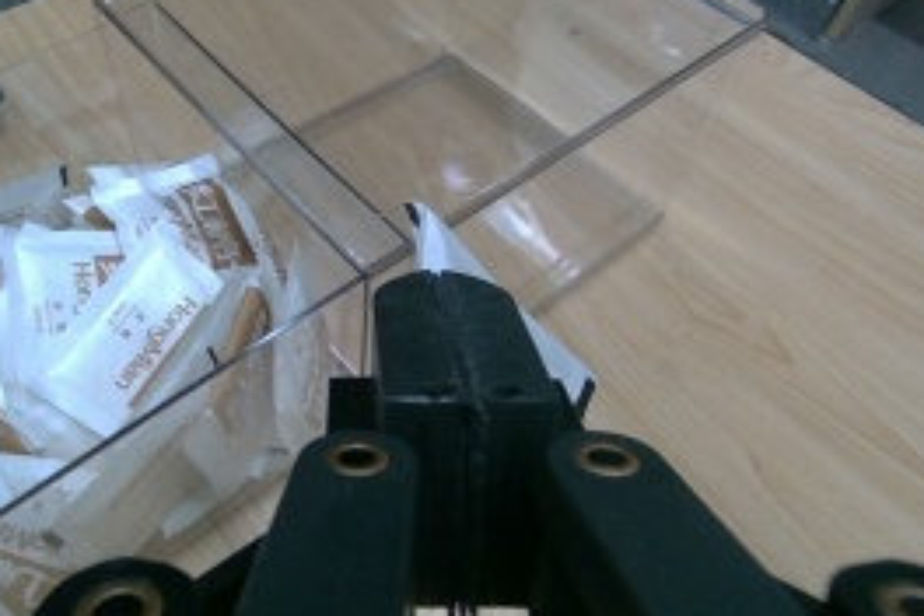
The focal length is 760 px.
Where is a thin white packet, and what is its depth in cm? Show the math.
Location: (131, 323)
Edges: (70, 411), (180, 253)
Size in the image = sqrt((180 - 70)^2 + (411 - 253)^2) = 193 px
Actual size: about 6.3 cm
Distance from the camera = focal length * actual size / size in the image = 760 * 6.3 / 193 = 24.8 cm
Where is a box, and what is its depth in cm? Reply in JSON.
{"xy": [435, 50], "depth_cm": 42.4}
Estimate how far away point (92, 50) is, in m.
0.28
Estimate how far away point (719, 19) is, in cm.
28.5
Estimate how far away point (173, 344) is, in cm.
24.8
